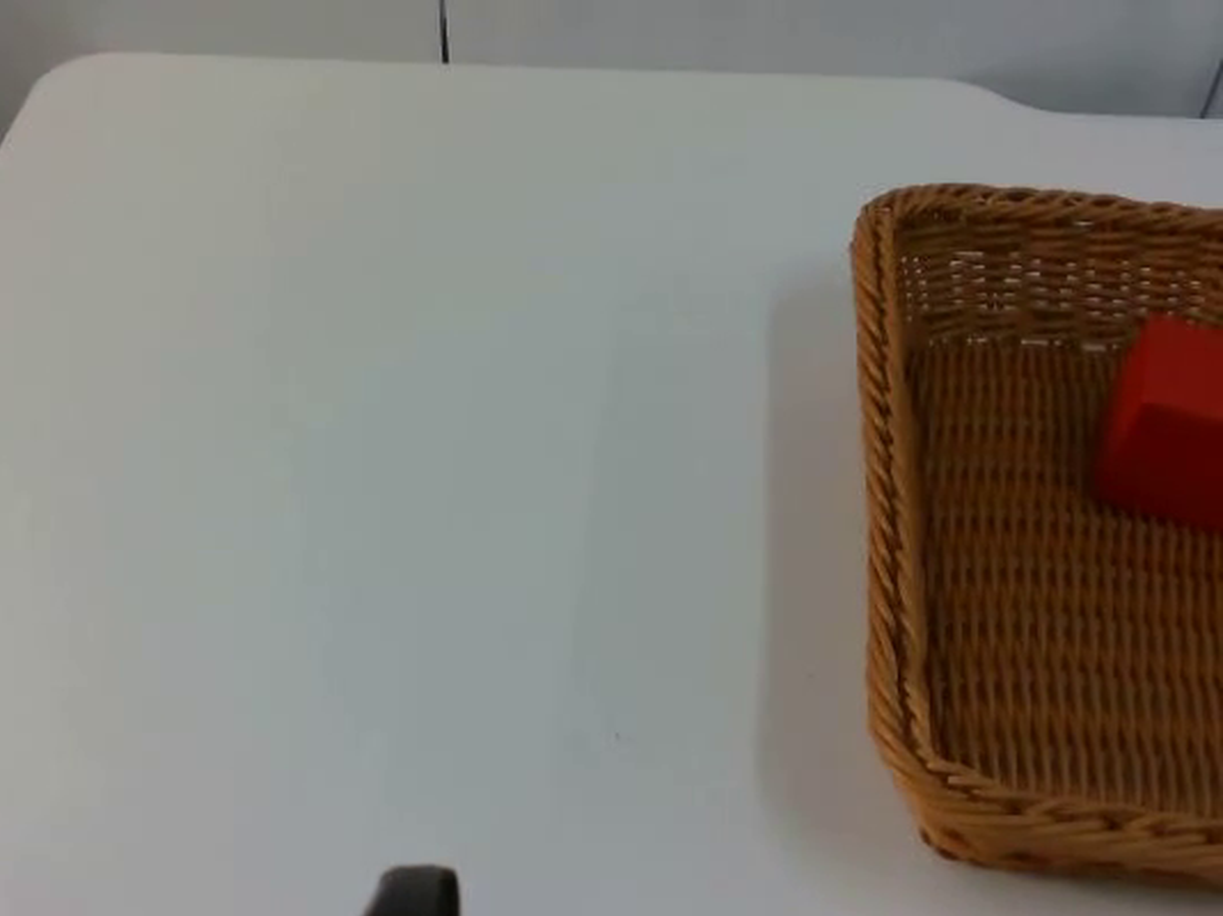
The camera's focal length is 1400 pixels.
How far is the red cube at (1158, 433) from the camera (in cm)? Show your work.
Real size ~ 7.1 cm
Edges: (1158, 317), (1158, 516)
Size in pixels = 516 - 317 = 199 px
Distance from the camera = focal length * real size / size in pixels = 1400 * 7.1 / 199 = 49.9 cm
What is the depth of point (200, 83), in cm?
71.7
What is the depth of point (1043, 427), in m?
0.55
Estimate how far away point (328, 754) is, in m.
0.46
